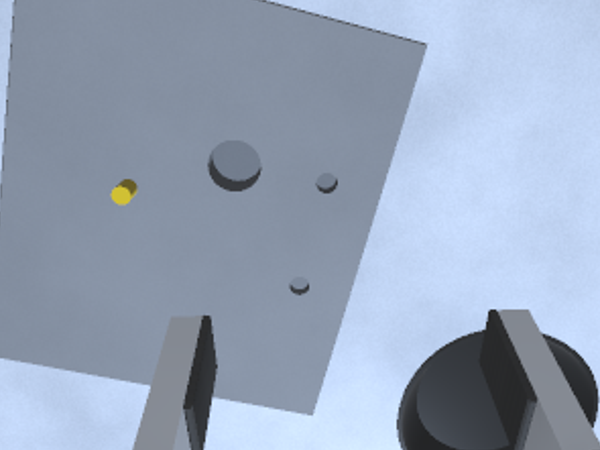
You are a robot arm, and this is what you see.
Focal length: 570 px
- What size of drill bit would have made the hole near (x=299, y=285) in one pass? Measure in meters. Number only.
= 0.006
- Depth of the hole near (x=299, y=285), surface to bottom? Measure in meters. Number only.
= 0.004
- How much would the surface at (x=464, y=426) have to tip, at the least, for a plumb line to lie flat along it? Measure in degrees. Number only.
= 90
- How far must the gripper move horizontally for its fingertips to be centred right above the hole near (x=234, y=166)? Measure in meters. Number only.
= 0.044
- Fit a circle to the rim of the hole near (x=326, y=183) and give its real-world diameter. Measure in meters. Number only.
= 0.006
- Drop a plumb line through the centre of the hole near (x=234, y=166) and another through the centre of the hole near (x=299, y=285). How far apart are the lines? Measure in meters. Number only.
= 0.040
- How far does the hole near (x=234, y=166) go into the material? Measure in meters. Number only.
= 0.011
